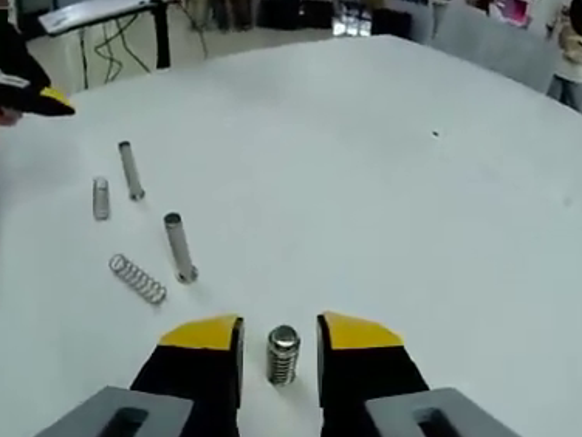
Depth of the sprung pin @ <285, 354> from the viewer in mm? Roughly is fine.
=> Roughly 151 mm
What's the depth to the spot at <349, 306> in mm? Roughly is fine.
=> Roughly 224 mm
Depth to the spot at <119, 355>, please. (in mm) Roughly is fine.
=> Roughly 179 mm
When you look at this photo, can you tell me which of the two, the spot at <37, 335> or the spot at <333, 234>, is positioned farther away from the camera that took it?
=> The spot at <333, 234>
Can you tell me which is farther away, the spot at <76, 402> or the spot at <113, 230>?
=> The spot at <113, 230>
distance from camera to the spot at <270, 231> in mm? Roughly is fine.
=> Roughly 274 mm
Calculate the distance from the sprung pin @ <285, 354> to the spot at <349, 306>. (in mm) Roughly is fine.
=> Roughly 85 mm
